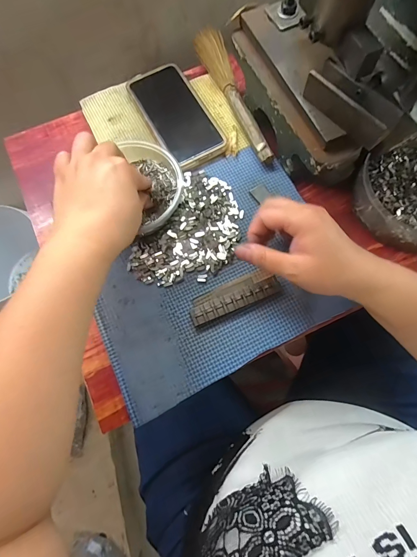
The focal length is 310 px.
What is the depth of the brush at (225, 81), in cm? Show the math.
Opposite edges: (203, 29), (261, 162)
Real size parallel to the image plane ≈ 18.9 cm
Size in the image = sqrt((261 - 203)^2 + (162 - 29)^2) = 145 px
Depth = focal length * real size / size in the image = 310 * 18.9 / 145 = 40.4 cm
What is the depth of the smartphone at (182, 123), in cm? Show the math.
Opposite edges: (148, 72), (205, 162)
Real size parallel to the image plane ≈ 13.7 cm
Size in the image = sqrt((205 - 148)^2 + (162 - 72)^2) = 107 px
Depth = focal length * real size / size in the image = 310 * 13.7 / 107 = 39.7 cm
